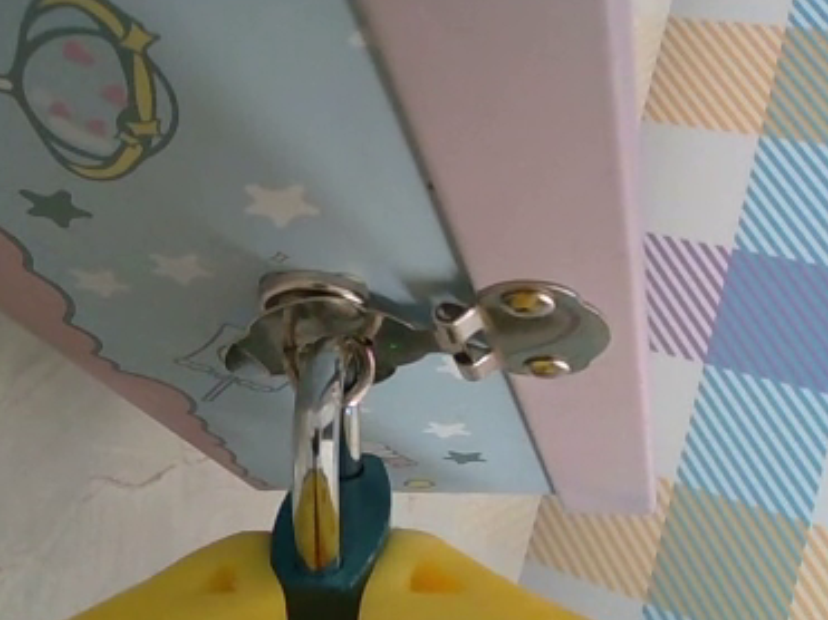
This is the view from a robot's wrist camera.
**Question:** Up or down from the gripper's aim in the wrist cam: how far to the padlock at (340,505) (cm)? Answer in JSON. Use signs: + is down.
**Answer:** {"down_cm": -1.5}

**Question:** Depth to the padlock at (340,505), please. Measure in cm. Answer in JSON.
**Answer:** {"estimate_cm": 8.2}

